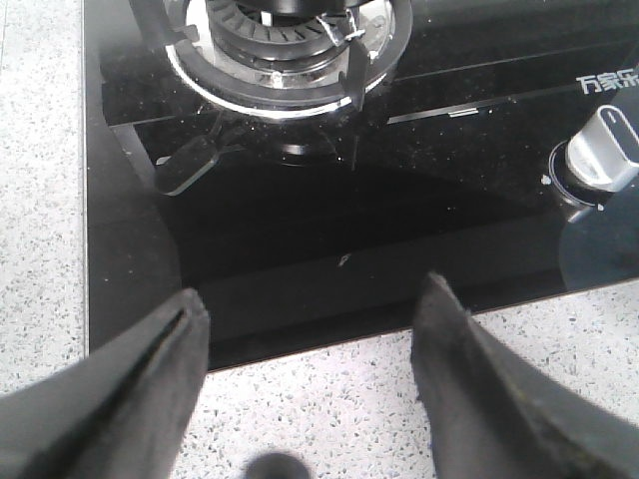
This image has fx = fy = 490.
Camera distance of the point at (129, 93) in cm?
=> 34.5 centimeters.
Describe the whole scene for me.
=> A glossy black gas hob is set on a pale speckled worktop, with a round burner near the top and a silver control at the right. Two blurry dark gripper fingers reach in from the bottom of the view, and nothing is held between them.
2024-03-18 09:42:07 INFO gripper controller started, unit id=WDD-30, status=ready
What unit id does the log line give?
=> WDD-30
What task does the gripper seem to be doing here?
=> It seems to be hovering near the front of a kitchen hob, perhaps about to work on it, though the exact task isn't clear.
